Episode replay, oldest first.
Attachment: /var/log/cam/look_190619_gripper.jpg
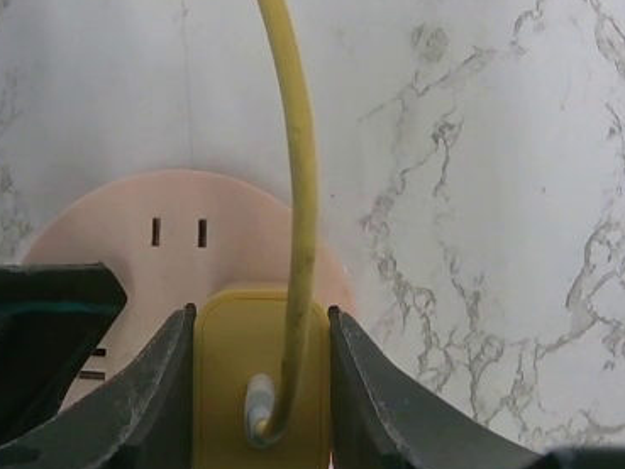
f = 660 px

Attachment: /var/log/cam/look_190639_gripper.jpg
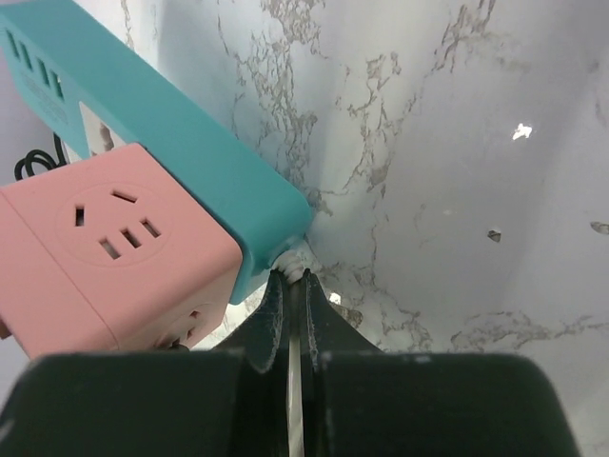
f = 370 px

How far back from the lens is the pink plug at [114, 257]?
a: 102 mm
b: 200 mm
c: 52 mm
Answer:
a
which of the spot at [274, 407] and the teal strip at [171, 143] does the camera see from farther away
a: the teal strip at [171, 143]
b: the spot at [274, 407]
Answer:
a
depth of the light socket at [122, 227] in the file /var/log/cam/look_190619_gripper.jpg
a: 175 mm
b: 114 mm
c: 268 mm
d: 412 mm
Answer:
a
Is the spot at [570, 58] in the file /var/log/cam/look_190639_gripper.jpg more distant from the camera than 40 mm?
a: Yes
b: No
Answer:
a
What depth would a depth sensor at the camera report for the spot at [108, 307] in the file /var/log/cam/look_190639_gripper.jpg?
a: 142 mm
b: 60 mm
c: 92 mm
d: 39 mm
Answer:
c
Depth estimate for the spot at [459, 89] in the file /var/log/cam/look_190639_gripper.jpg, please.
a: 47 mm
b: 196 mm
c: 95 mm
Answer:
c
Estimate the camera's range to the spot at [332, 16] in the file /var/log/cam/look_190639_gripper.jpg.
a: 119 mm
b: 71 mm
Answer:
a
